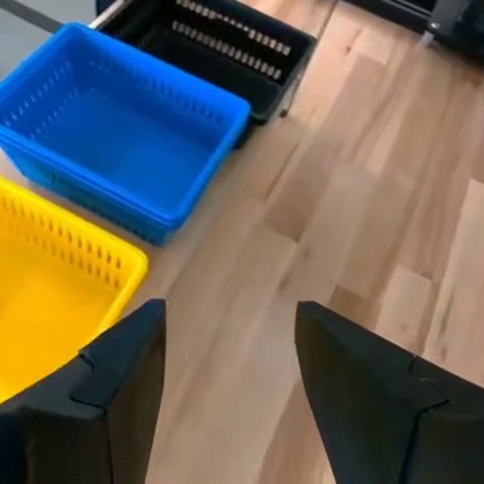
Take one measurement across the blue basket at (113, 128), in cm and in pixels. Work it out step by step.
Actual size ≈ 12.1 cm
Edges: (68, 198), (142, 53)
Size in the image = sqrt((142 - 68)^2 + (198 - 53)^2) = 163 px
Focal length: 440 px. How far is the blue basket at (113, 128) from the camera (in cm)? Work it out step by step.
Distance from the camera = focal length * actual size / size in the image = 440 * 12.1 / 163 = 32.7 cm
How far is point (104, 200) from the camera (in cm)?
29.4
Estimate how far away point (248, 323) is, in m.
0.36
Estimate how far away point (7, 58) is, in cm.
169.6
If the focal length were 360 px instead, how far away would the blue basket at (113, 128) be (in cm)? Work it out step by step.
Distance from the camera = focal length * actual size / size in the image = 360 * 12.1 / 163 = 26.7 cm
